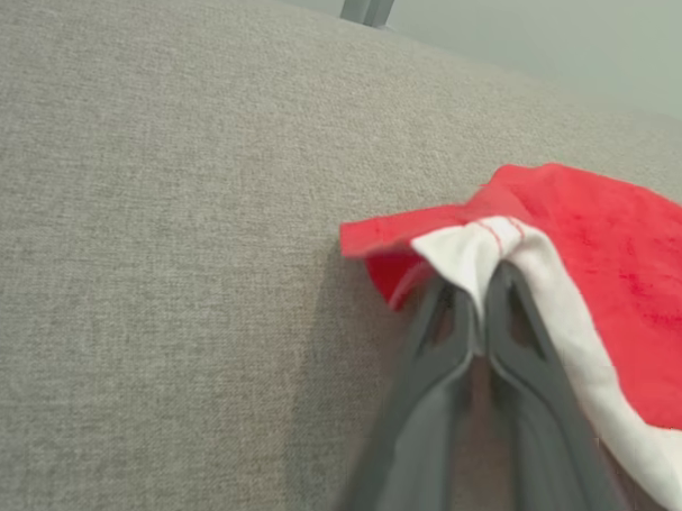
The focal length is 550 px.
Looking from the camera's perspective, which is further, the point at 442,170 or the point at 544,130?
the point at 544,130

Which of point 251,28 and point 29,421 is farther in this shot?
point 251,28

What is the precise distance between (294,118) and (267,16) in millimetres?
122

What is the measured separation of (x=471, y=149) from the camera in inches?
11.58

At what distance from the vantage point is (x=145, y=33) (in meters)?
0.28

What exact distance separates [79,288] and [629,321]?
0.19m

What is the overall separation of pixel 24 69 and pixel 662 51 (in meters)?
0.87

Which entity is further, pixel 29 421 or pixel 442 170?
pixel 442 170

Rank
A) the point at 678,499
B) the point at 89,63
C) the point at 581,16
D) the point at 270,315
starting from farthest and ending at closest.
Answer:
the point at 581,16, the point at 89,63, the point at 270,315, the point at 678,499

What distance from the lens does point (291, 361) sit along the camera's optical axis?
174mm

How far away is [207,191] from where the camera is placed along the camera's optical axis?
211 millimetres

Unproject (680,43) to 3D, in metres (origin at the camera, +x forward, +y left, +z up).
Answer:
(0.774, -0.532, 0.341)

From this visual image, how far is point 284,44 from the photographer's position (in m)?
0.32

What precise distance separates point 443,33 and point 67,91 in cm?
59.7

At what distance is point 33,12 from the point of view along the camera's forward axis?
26.0cm

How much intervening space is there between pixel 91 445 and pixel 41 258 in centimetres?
5.9

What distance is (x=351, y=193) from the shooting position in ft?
0.77

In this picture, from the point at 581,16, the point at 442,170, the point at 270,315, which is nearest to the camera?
the point at 270,315

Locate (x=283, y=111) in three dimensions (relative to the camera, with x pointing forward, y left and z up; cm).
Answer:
(26.1, 2.6, 6.6)

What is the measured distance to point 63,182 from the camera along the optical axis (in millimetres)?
195

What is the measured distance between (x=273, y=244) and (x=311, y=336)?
0.129ft

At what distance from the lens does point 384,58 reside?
35.2 cm

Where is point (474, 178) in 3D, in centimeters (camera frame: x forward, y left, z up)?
(27.5, -6.8, 4.0)
